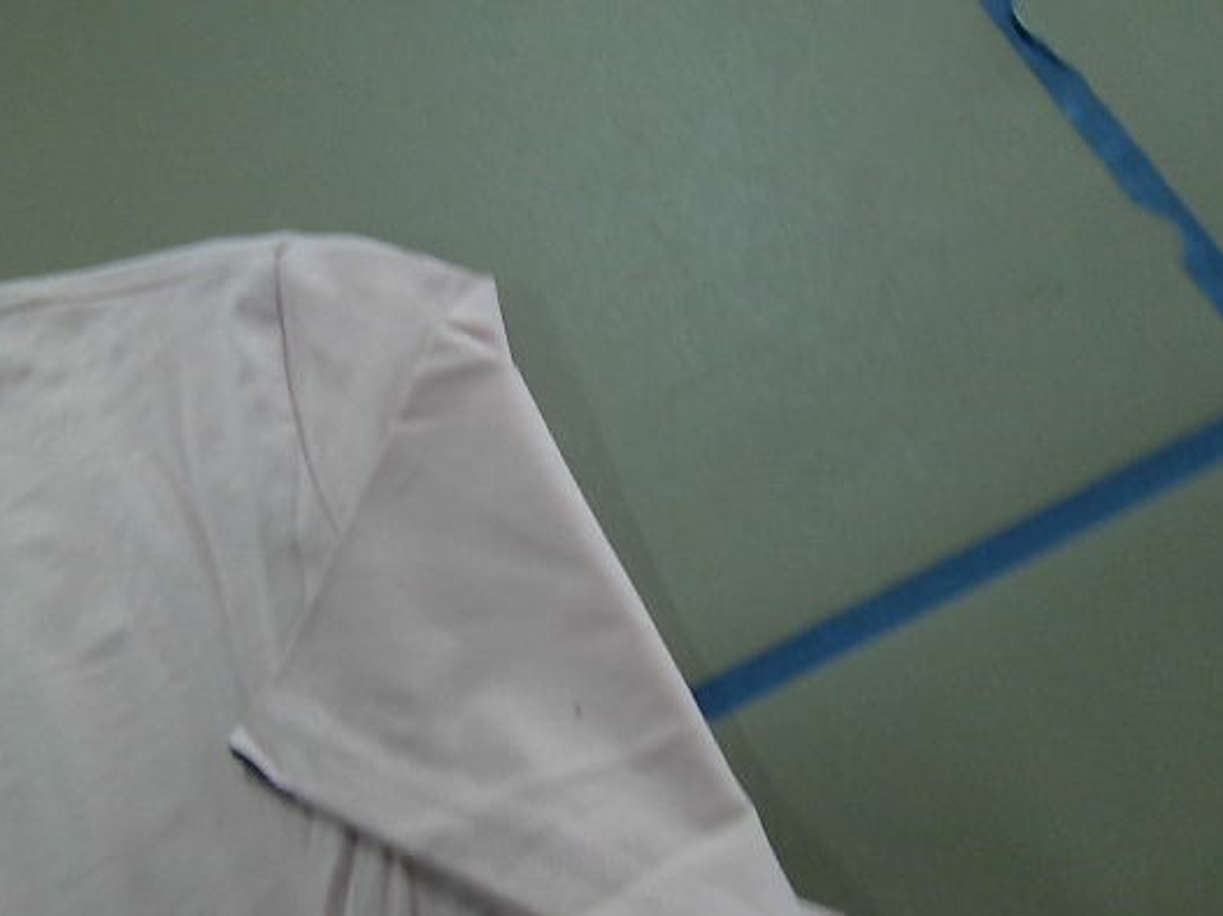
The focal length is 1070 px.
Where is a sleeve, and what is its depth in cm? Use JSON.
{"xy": [477, 698], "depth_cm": 27.7}
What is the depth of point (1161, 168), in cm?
28.2
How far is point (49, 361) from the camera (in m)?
0.34
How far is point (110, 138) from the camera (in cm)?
36.4
